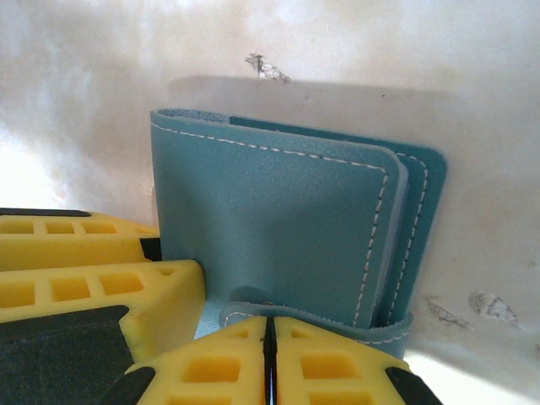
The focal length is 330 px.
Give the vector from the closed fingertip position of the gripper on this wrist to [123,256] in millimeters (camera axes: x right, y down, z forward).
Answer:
(-49, -19, 17)

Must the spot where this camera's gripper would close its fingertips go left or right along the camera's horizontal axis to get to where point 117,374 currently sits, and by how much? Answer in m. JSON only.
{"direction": "left", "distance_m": 0.035}

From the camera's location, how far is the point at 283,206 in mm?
79

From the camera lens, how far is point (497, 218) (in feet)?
0.24

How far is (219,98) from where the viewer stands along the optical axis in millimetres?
98

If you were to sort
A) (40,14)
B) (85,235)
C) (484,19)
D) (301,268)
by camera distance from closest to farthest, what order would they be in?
(484,19)
(301,268)
(85,235)
(40,14)

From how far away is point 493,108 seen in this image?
66 millimetres

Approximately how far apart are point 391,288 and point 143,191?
9.5cm

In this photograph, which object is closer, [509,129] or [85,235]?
[509,129]

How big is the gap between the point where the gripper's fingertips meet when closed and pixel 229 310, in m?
0.01

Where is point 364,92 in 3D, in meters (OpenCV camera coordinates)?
(0.022, -0.027, 0.077)

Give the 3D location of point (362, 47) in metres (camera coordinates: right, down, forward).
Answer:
(0.021, -0.036, 0.075)

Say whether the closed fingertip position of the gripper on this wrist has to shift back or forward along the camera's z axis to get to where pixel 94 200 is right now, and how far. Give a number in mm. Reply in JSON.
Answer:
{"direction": "forward", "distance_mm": 53}

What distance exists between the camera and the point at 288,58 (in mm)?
84

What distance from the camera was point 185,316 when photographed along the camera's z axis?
0.09 meters

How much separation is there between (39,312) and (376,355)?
71mm

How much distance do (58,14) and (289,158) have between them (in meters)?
0.11

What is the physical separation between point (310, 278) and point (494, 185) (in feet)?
0.15

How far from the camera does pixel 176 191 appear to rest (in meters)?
0.10

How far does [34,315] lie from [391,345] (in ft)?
0.27

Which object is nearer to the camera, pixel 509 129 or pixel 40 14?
pixel 509 129

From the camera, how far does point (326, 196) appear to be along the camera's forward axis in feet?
0.24

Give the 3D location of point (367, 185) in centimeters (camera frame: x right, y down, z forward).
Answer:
(2.0, -0.4, 6.9)

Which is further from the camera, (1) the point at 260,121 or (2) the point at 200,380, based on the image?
(1) the point at 260,121

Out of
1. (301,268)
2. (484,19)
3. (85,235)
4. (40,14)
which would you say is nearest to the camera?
(484,19)

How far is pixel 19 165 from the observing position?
170 millimetres

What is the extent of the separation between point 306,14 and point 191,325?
3.53 inches
